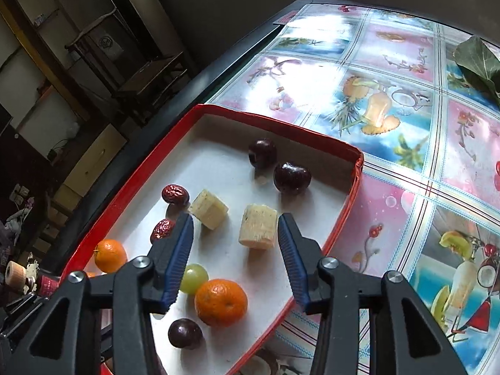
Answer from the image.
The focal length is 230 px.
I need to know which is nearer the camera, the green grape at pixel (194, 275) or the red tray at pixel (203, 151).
It's the green grape.

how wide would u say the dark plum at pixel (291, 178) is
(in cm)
My estimate is 3 centimetres.

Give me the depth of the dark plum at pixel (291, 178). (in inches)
Approximately 7 inches.

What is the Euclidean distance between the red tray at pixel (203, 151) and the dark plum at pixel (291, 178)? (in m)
About 0.12 metres.

